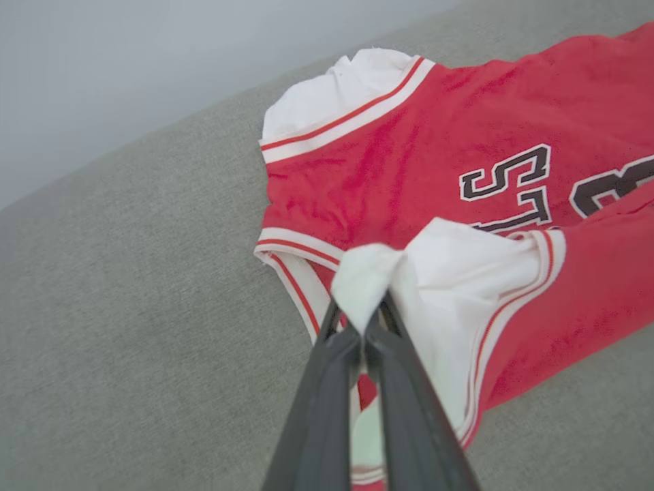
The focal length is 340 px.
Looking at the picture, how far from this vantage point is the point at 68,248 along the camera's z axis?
0.32 metres

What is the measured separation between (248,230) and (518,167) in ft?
0.71

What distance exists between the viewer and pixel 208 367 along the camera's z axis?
0.25 meters

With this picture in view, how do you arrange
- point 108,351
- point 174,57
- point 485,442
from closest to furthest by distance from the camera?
1. point 485,442
2. point 108,351
3. point 174,57

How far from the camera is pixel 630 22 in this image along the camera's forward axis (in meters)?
0.32

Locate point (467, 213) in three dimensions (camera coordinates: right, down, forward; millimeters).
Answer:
(102, -24, 236)

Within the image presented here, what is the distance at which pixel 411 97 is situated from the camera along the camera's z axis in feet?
0.93

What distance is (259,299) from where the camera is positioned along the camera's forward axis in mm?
254

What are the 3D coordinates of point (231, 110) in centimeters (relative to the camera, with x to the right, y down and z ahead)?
(-9.1, -12.9, 32.5)

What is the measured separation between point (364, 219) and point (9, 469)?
0.33 metres

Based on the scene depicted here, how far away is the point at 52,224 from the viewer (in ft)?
1.09

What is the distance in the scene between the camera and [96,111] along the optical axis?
1.362ft

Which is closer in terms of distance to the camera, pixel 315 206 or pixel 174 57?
pixel 315 206

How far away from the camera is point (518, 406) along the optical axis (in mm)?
201

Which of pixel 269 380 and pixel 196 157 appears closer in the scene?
pixel 269 380

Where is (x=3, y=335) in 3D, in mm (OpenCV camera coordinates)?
(-278, 77, 308)

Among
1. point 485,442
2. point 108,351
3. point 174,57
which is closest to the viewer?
point 485,442

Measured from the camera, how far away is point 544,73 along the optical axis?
0.903 feet

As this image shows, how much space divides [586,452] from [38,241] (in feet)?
1.53

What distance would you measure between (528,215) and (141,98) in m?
0.44

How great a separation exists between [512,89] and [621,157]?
4.10 inches

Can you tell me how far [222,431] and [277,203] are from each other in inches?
6.52
